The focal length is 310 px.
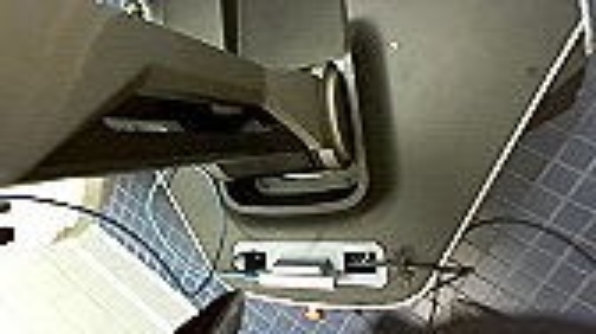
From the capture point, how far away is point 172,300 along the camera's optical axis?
40.54 inches

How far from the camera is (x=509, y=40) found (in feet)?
1.043

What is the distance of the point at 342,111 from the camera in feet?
1.121

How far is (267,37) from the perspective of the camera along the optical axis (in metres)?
0.475

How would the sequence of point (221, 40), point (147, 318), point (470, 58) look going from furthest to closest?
point (147, 318) > point (221, 40) > point (470, 58)

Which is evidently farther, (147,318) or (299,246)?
(147,318)

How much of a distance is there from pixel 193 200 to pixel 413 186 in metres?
0.334

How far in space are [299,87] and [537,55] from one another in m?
0.242

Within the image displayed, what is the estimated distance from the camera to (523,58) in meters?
0.314

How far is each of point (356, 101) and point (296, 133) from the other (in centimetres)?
9.6

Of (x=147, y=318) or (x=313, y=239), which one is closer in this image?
(x=313, y=239)

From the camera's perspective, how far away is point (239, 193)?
1.504 ft

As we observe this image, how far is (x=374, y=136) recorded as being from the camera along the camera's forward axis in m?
0.381

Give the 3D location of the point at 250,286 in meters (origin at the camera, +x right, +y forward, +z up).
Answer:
(-0.058, 0.454, -0.170)

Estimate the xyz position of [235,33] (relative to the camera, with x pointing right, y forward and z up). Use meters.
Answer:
(-0.085, 0.493, 0.217)

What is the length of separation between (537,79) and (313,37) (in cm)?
26.9

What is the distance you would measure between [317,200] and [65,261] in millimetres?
968

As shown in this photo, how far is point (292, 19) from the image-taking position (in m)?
0.457

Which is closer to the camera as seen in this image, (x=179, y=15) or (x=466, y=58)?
(x=466, y=58)

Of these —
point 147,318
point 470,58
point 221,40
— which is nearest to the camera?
point 470,58

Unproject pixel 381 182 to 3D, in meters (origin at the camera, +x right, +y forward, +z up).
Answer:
(0.112, 0.378, -0.016)

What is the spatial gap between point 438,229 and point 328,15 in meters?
0.313

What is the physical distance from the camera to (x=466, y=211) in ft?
1.118
